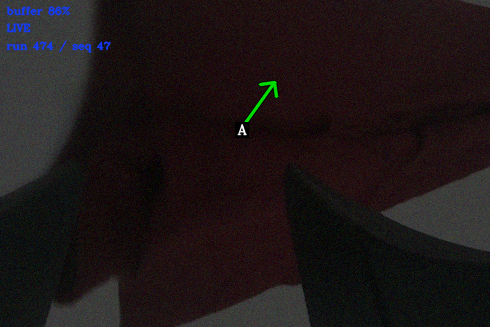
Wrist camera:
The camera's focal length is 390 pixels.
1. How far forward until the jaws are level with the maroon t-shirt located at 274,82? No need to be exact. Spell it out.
nine centimetres
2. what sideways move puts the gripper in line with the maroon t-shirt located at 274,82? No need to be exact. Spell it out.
five centimetres to the right
